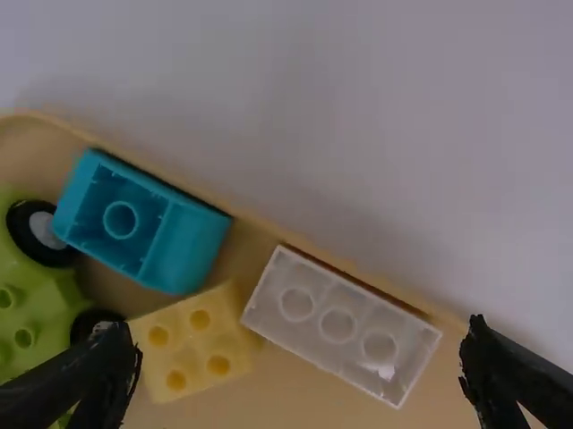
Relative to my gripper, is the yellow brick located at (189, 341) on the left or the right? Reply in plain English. My answer: left.
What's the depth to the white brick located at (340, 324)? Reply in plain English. It's about 12.3 centimeters away.
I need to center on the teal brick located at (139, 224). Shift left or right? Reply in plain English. I'd say left.
